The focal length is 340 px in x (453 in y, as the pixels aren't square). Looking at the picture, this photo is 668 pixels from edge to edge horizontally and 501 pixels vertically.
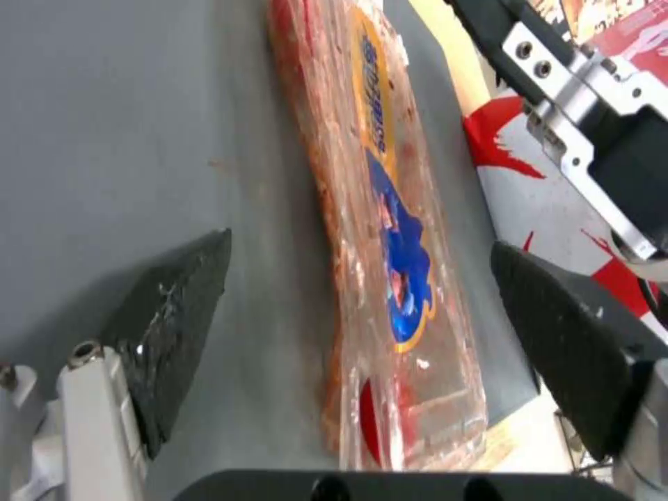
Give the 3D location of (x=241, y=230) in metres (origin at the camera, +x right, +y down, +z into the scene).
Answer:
(-0.036, -0.006, 0.133)

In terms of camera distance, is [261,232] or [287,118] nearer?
[261,232]

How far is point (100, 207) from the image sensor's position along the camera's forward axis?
0.318 ft

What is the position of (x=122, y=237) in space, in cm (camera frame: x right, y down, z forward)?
(-6.3, -0.3, 9.9)

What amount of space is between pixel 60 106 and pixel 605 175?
0.641 ft

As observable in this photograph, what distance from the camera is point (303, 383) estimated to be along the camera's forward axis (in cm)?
13.5

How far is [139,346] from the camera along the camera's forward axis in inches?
2.87

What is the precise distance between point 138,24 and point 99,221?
63 mm

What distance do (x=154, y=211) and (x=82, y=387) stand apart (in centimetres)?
5.4

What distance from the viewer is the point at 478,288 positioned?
0.310 m

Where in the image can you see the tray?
[383,209]

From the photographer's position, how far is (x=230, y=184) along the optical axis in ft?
0.445

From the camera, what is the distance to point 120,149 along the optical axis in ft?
0.347

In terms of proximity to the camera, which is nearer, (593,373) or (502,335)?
(593,373)

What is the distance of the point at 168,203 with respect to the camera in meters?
0.113

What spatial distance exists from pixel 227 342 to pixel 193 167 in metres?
0.050

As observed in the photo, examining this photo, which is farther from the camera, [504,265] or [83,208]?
[504,265]

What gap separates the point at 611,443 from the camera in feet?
0.256
